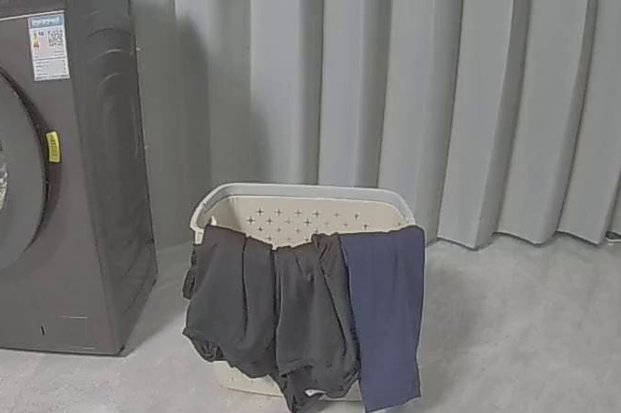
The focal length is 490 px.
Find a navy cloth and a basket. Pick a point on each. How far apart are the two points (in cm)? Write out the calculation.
Navy cloth: pixel (383, 261), depth ≈ 71.9 cm
Basket: pixel (283, 216), depth ≈ 100.9 cm
Gap in the image plane ≈ 15.4 cm
Depth gap = 100.9 − 71.9 = 29.0 cm
Total distance = √(gap in the image plane² + depth gap²) = √(15.4² + 29.0²) = 32.8 cm
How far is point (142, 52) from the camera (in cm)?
125.9
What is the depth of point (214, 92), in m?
1.288
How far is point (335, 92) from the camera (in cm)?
132.5
